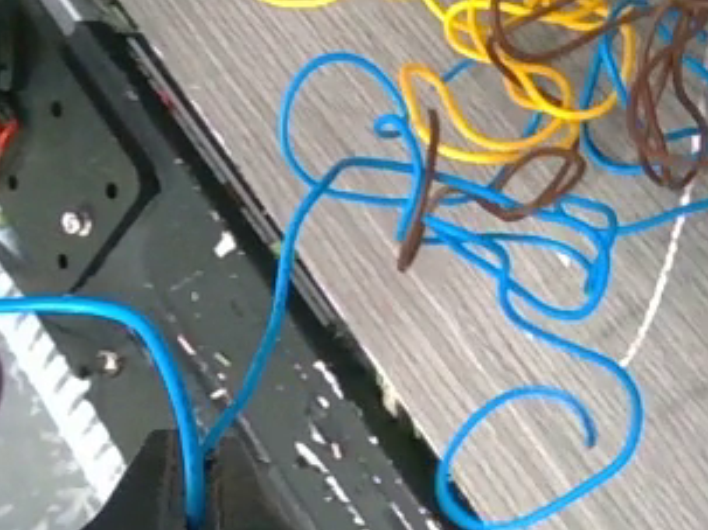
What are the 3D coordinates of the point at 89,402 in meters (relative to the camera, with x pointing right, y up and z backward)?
(-0.103, -0.054, -0.382)

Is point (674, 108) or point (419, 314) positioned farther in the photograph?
point (419, 314)

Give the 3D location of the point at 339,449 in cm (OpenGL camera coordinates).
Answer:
(-0.5, -5.9, -32.2)

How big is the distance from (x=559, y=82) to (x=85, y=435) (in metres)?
0.232

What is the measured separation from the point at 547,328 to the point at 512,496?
0.050 m

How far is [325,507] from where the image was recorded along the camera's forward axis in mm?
327

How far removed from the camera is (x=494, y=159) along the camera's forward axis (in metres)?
0.280

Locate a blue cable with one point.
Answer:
(40, 307)

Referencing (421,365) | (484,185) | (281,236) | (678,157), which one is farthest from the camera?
(281,236)

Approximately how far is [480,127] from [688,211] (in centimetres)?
5.8

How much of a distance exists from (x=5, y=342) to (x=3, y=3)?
139mm

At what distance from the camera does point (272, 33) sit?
0.317m

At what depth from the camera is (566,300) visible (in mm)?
274

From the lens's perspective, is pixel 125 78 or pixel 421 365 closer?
pixel 421 365

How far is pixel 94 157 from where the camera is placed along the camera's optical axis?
35.5 centimetres

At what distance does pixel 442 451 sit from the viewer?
0.993 ft

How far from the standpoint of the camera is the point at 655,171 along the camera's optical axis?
256 millimetres

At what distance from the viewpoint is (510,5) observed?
26.8cm
